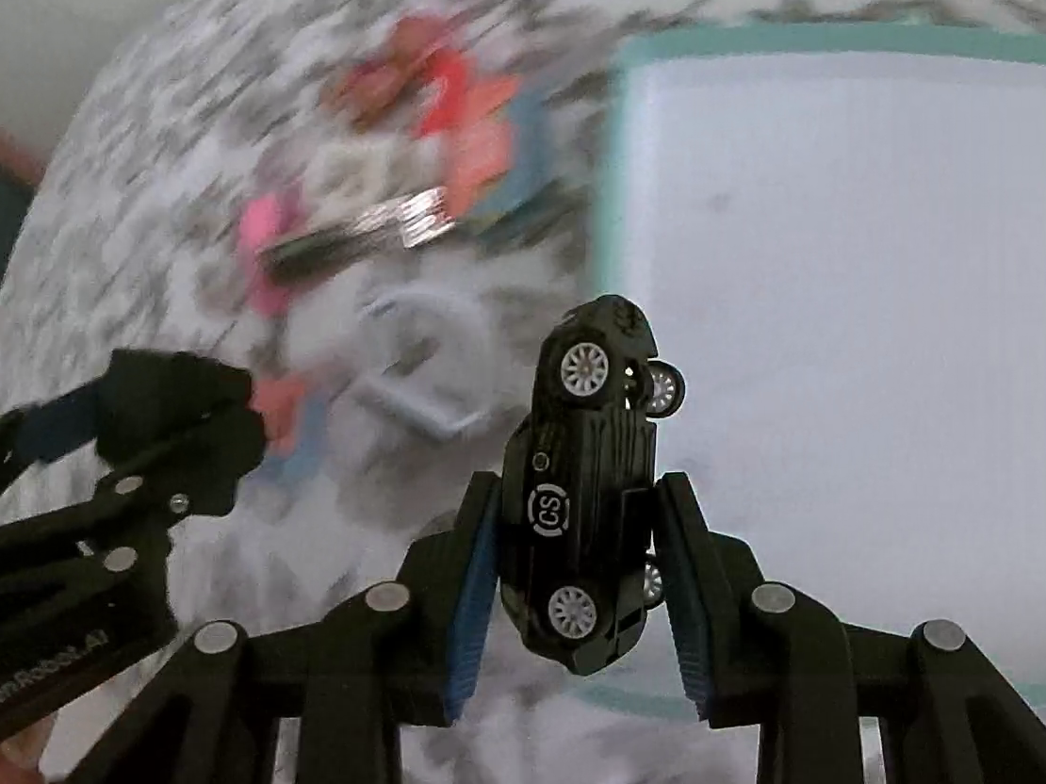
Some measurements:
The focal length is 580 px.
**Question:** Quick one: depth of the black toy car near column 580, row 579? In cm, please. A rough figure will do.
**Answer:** approximately 10 cm

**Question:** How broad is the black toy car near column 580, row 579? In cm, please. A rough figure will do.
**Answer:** approximately 3 cm

